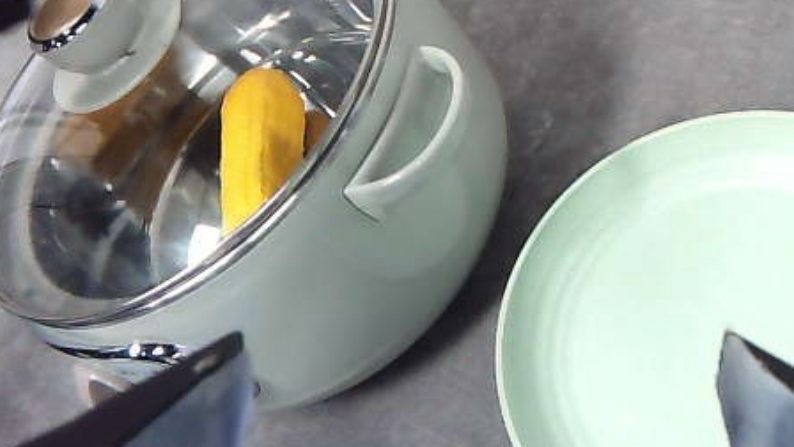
Input: Turned upside down by a half turn, would the image show the corn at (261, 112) in its right half?
Output: Yes
Input: Which thirds line would the corn have to cross the centre of the frame to reach: left or right?
Output: Right
